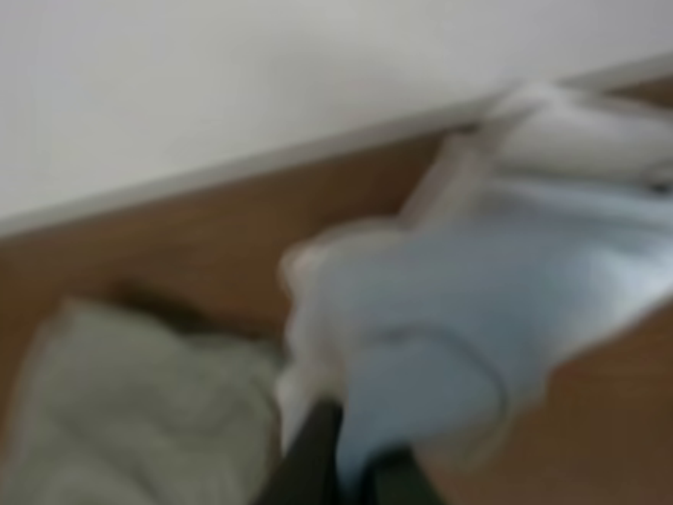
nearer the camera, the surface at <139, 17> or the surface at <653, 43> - the surface at <139, 17>
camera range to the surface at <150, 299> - 61.9cm
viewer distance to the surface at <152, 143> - 58.2cm
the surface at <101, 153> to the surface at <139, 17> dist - 20.6cm
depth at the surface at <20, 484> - 48.7cm
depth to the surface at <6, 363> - 63.0cm
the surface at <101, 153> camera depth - 58.9cm
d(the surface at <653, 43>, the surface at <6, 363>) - 85.5cm
